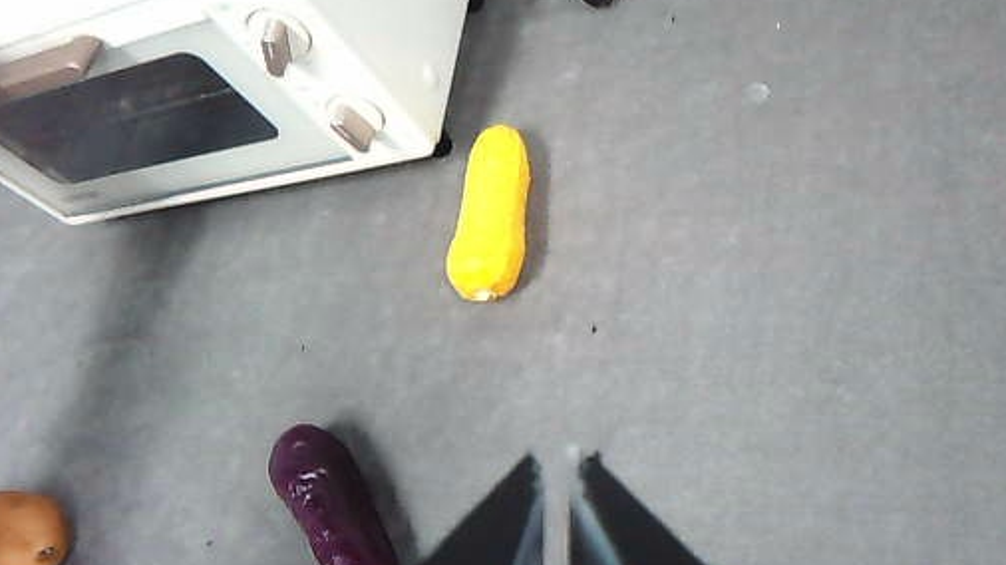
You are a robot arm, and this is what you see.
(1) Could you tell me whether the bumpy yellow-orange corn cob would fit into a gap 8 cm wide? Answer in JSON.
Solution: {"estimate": true}
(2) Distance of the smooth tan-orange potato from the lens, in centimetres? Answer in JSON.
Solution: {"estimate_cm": 56.4}
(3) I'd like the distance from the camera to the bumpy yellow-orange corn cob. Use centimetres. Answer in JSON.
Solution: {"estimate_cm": 55.1}
